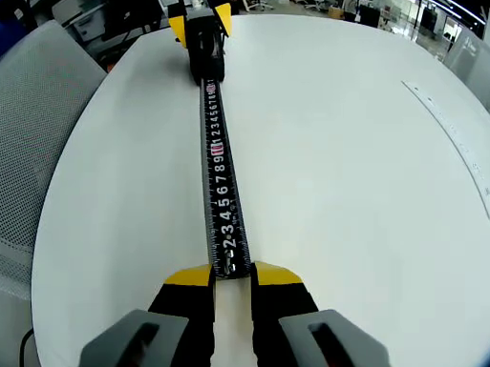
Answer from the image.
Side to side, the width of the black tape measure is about 2.4 cm.
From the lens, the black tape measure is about 11.9 cm away.
